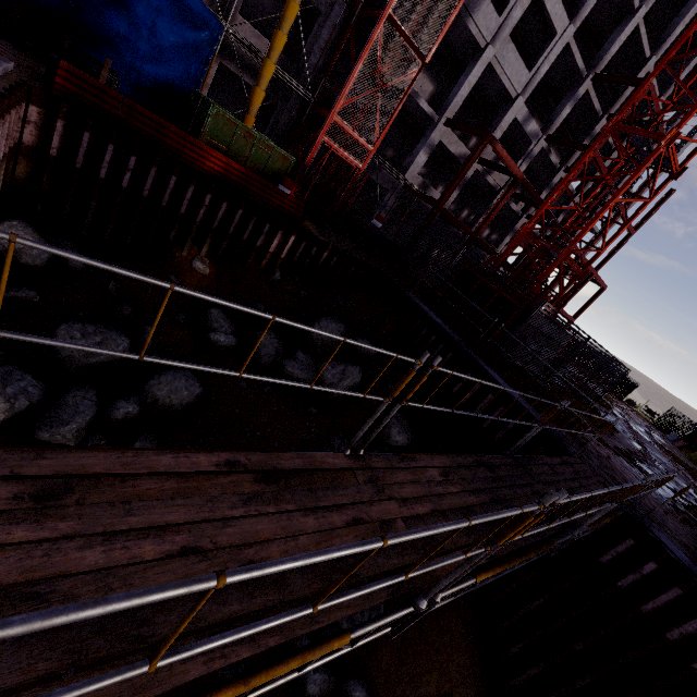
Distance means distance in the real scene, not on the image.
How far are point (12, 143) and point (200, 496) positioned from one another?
977cm

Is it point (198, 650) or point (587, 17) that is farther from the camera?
point (587, 17)

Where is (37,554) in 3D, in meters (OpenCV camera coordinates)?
(-1.51, 1.00, 1.69)

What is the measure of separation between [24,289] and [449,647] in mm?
13594

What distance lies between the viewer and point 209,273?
11.5 m

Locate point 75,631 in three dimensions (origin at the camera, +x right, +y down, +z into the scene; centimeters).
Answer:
(-122, 127, 156)

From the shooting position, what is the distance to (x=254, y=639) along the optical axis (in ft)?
6.35

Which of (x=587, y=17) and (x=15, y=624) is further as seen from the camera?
(x=587, y=17)

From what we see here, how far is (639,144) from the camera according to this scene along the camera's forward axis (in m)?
14.5

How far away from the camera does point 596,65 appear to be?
22234 millimetres

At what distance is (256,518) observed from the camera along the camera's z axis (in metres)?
2.48

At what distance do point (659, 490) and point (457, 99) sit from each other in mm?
20986

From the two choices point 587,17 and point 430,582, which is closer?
point 430,582

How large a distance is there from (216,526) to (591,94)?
33281mm

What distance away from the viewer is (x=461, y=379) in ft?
37.9

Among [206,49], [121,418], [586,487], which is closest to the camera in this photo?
[586,487]

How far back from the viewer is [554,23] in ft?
64.1

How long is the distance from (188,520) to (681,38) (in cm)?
2166

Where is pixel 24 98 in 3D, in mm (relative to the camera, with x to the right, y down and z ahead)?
(-7020, -5415, 7551)

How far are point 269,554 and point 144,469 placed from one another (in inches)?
39.7

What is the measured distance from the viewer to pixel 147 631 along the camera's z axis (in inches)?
66.9

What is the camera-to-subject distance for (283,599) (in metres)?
2.16

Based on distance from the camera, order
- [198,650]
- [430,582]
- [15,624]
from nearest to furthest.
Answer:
[15,624] → [198,650] → [430,582]
